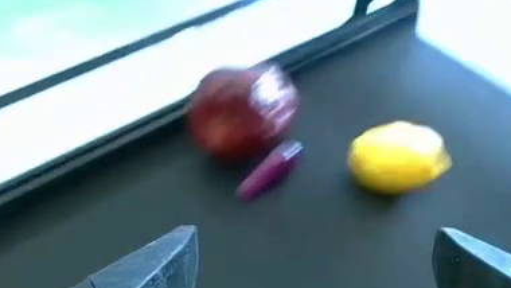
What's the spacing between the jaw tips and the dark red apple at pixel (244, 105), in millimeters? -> 231 mm
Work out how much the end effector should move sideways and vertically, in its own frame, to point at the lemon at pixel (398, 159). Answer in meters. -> right by 0.085 m / down by 0.045 m
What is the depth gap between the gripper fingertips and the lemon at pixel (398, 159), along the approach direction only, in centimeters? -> 22.1 cm
